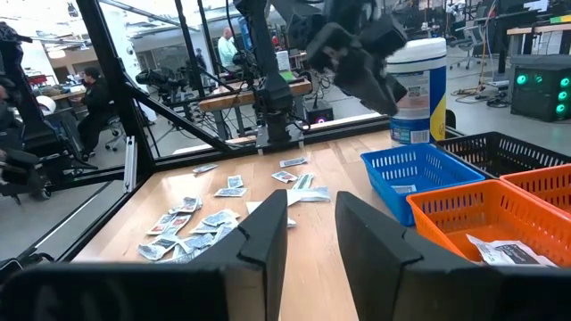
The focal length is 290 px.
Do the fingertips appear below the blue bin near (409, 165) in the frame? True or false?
True.
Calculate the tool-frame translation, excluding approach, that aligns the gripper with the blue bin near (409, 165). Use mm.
Aligning the claw with the blue bin near (409, 165) in the gripper frame takes 200 millimetres right and 125 millimetres down.
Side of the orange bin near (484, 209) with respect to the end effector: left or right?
Right, no doubt.
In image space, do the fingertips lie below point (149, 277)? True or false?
False.
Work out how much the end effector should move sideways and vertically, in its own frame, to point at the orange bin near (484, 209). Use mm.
To line the gripper up with the orange bin near (484, 209) in its own frame, it should move 235 millimetres right and 125 millimetres down.
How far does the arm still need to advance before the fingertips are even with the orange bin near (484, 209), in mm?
Close to 216 millimetres.
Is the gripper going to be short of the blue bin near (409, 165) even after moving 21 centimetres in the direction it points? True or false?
true
